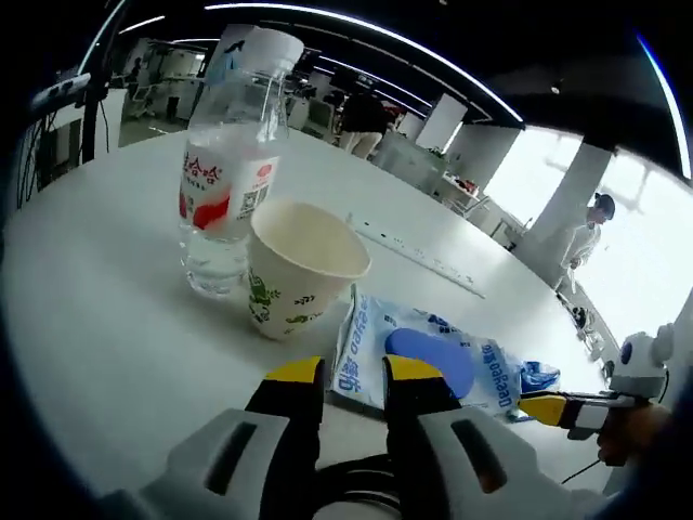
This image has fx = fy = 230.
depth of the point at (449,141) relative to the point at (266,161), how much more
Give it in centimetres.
469 cm

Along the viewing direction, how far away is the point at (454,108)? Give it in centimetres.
435 cm

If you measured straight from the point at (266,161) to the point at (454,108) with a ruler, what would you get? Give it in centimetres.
611 cm

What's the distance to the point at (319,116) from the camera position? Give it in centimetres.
224 cm

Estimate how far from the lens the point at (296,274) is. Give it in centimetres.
11 cm

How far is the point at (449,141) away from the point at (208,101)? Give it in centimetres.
602 cm

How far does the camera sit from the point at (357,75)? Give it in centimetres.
246 cm

